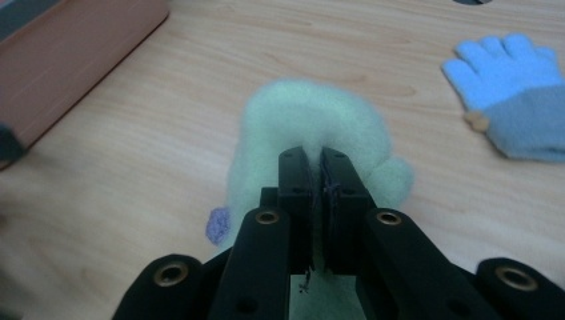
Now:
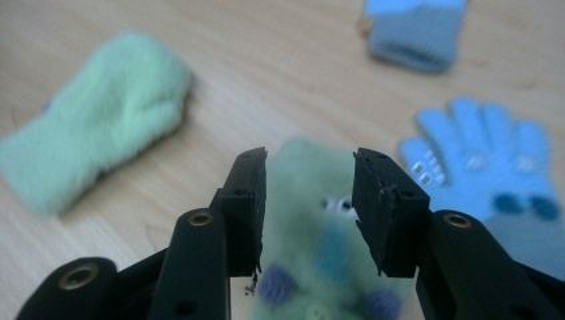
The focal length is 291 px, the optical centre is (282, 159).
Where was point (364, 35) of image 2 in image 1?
[476, 131]
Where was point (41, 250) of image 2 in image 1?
out of view
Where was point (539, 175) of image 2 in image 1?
out of view
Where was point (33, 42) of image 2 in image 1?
[142, 217]
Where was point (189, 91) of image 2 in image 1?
hidden
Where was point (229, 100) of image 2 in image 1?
hidden
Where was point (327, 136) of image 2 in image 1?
hidden
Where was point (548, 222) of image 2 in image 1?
out of view
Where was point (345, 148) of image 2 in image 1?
hidden
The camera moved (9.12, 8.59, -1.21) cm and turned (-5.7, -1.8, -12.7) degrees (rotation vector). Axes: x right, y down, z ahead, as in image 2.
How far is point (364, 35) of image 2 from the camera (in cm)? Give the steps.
Same point in image 1: (476, 131)
Lens distortion: small
Without the rotation = (476, 131) rotated by (5.7, 1.8, 12.7) degrees = (496, 147)
Shift in x = 496 − 364 = 132 px
Pixels from centre = 496 − 282 = 214 px
Depth = (focal length × move right − pixels from centre × move ahead) / shift = (291 × 9.12 − 214 × (-1.21)) / 132 = (2653.92 − (-258.94)) / 132 = 2912.86 / 132 = 22.1 cm
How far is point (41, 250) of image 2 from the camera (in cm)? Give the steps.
Same point in image 1: out of view, so can't triangulate
Depth by eye ≈ 14.8 cm
